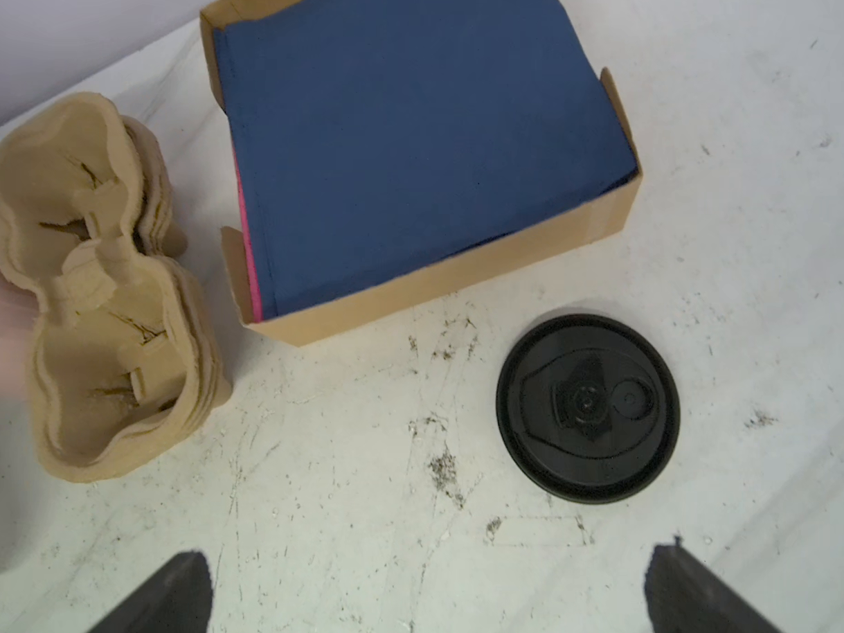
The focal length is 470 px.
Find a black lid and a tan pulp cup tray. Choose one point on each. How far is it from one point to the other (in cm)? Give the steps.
Black lid: pixel (586, 390), depth ≈ 22.7 cm
Tan pulp cup tray: pixel (129, 384), depth ≈ 29.3 cm
Gap in the image plane ≈ 26.5 cm
Depth gap = 29.3 - 22.7 = 6.6 cm
Straight-line distance = √(gap in the image plane² + depth gap²) = √(26.5² + 6.6²) = 27.3 cm
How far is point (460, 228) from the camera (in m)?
0.24
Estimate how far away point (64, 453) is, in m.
0.25
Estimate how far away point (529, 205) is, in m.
0.23
